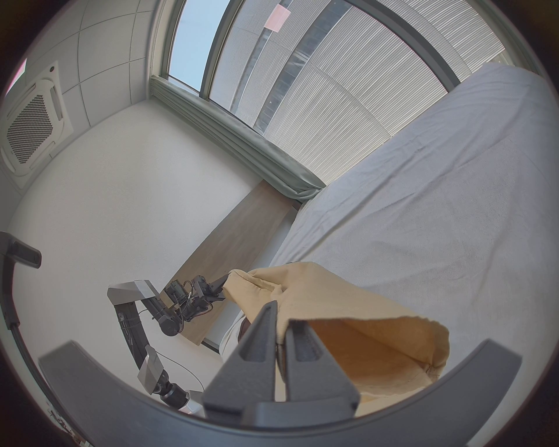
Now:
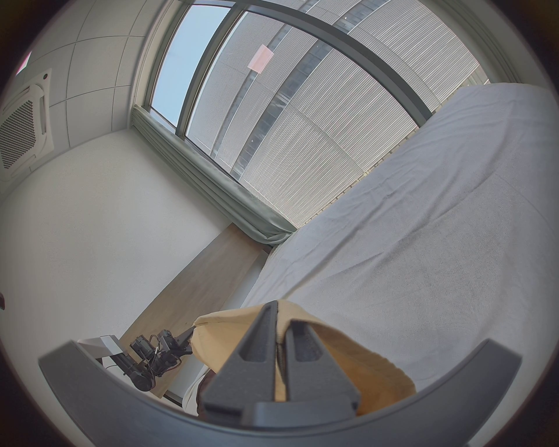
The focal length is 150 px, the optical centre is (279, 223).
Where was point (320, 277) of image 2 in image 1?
[357, 218]
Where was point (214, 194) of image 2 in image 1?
[244, 152]
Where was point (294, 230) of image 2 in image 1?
[324, 186]
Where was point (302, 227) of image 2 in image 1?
[332, 183]
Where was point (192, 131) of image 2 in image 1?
[215, 94]
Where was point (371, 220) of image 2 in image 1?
[403, 169]
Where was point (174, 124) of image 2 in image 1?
[197, 88]
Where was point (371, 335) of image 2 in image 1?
[408, 252]
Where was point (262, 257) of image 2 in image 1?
[292, 212]
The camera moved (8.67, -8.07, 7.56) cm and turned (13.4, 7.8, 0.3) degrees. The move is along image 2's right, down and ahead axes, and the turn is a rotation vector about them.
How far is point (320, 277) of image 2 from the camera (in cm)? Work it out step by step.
Match in image 1: (357, 218)
Lens distortion: too large to triangulate
Estimated depth ≈ 51.5 cm
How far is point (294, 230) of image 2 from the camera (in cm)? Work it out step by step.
Match in image 1: (324, 186)
Lens distortion: small
With the camera's turn undone = (324, 186) rotated by (-13.4, -7.8, -0.3) degrees = (301, 222)
Shift in y = 222 - 230 = -8 px, too small to triangulate
Estimated depth ≈ 138.5 cm
